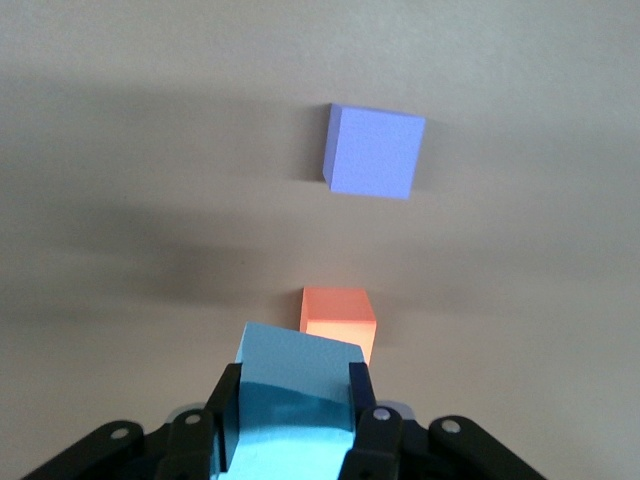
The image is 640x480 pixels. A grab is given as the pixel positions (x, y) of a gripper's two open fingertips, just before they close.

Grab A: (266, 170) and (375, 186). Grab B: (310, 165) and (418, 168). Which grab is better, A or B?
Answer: B

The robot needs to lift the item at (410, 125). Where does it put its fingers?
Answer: [[314, 132], [419, 166]]

